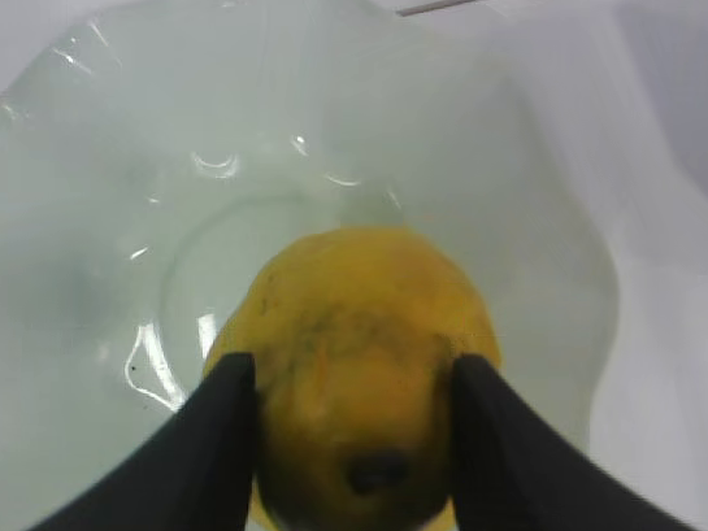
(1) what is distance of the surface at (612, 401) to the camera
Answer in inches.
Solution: 9.7
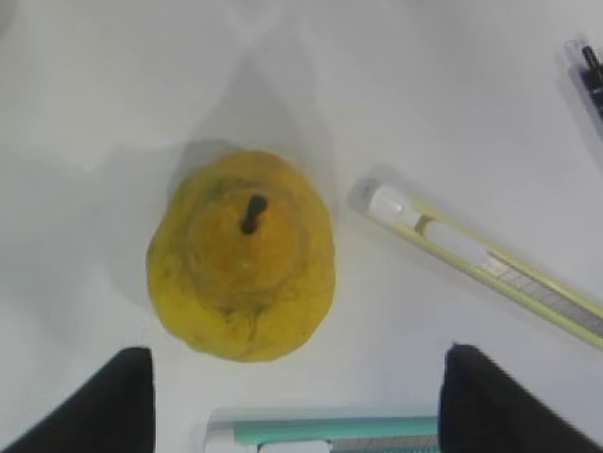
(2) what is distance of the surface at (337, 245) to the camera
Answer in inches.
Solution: 10.6
